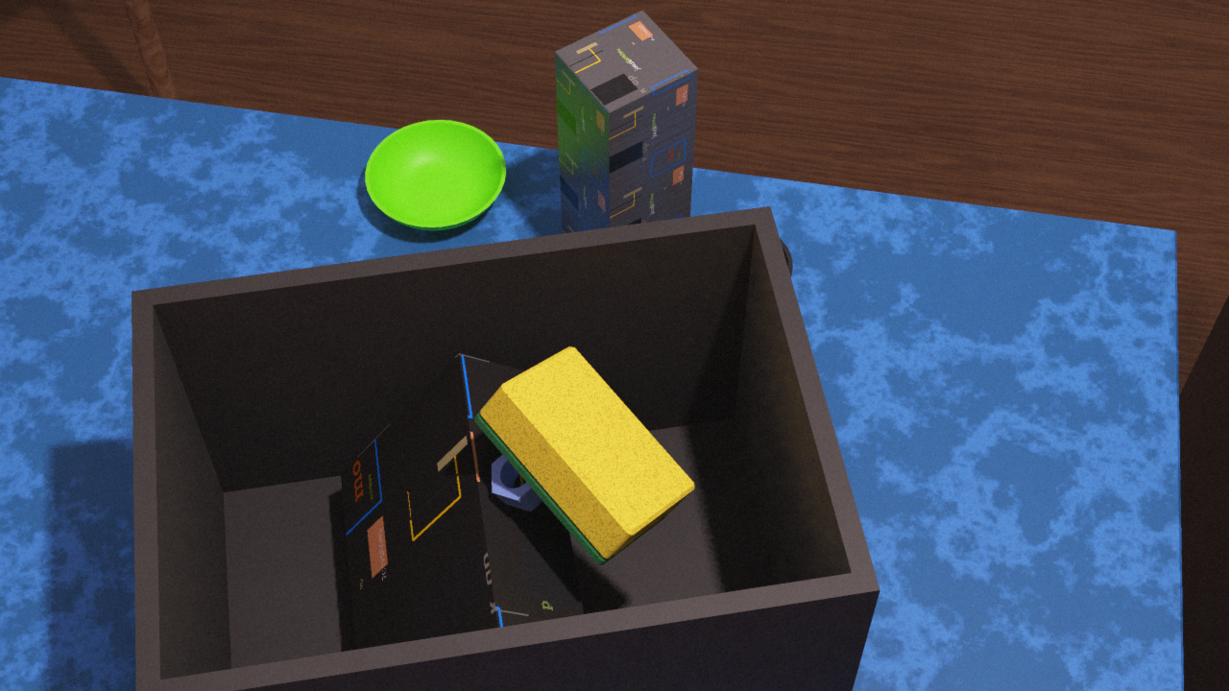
Of the two, the box at pixel column 625, row 127 and the sponge at pixel column 584, row 453, which one is farther back? -> the box
Could you estimate how far the spot at column 859, row 498 is from the camera? -> 117.2cm
What's the range from the camera to the spot at column 440, row 228? -> 127.6cm
How much farther from the viewer is the spot at column 537, row 108 than the bowl at pixel column 435, row 175? -> 94.0cm
What's the distance from my viewpoint to the spot at column 383, row 573? -> 106.0cm
